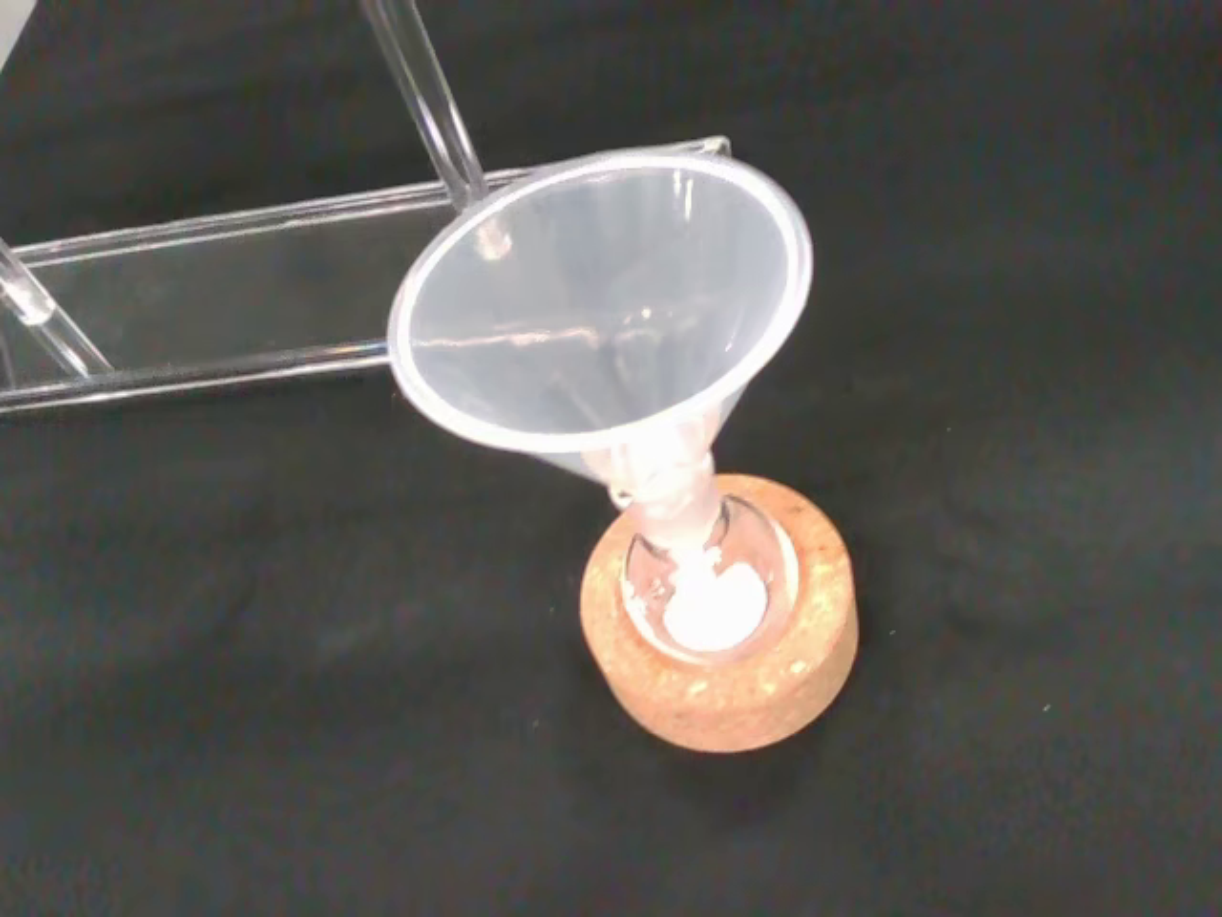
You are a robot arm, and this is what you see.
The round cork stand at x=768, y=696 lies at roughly 31.6 cm from the camera.
